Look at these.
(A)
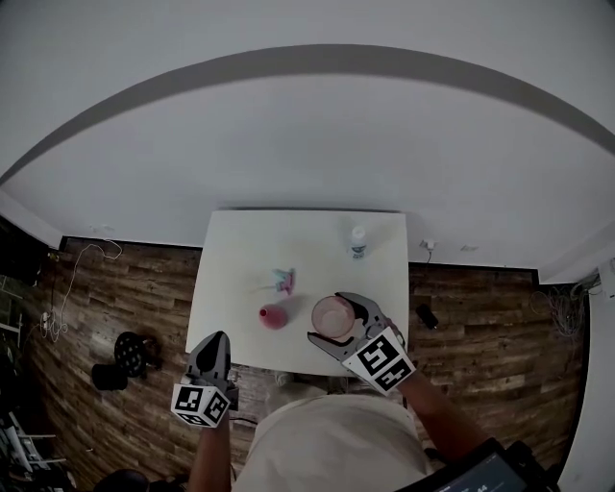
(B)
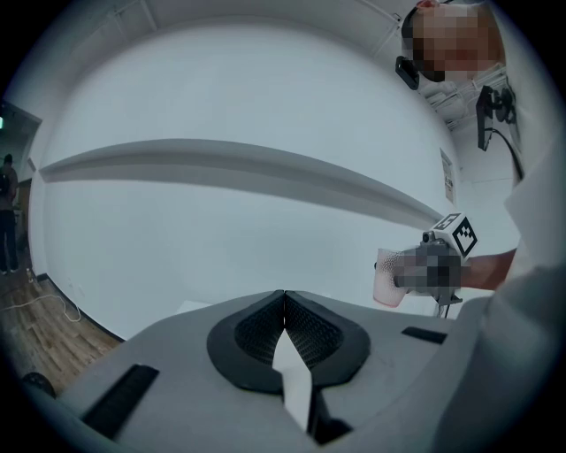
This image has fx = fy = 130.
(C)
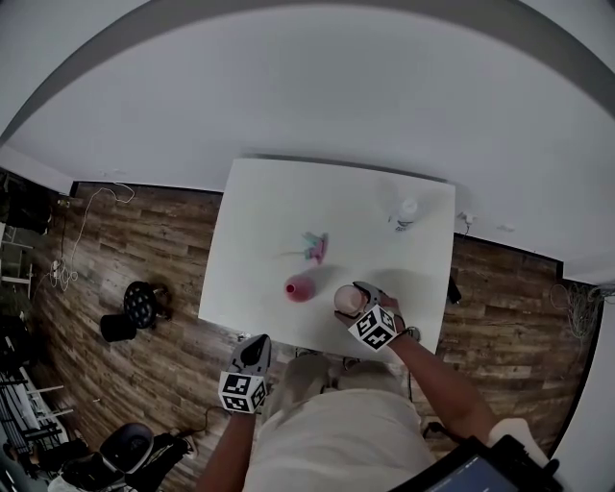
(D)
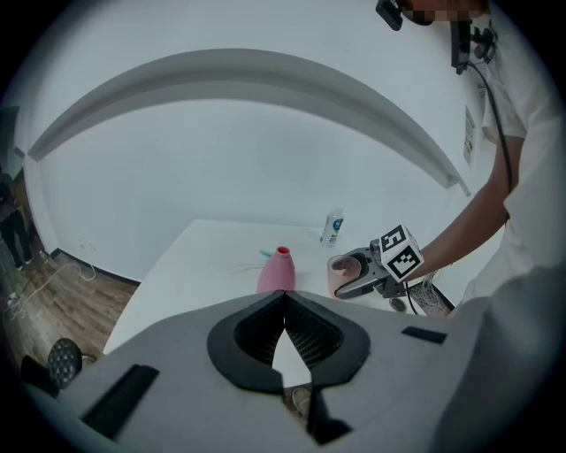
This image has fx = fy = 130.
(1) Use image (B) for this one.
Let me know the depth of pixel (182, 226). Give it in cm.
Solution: 56.6 centimetres
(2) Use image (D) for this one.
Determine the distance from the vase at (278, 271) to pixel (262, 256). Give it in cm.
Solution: 21.7 centimetres
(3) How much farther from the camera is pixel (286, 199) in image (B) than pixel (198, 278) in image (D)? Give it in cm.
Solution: 35.1 centimetres
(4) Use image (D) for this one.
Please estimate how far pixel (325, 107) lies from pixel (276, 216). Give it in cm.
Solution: 61.1 centimetres
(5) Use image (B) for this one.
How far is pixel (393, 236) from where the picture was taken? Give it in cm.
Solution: 82.4 centimetres
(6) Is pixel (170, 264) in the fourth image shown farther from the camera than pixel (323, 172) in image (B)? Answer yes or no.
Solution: no
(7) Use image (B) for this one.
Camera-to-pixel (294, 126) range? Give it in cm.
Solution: 49.4 centimetres
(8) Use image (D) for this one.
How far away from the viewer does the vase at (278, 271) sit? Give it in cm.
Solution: 23.4 centimetres
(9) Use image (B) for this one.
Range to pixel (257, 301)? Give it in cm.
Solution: 8.9 centimetres
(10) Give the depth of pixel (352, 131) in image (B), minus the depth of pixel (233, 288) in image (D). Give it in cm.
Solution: 24.7 centimetres
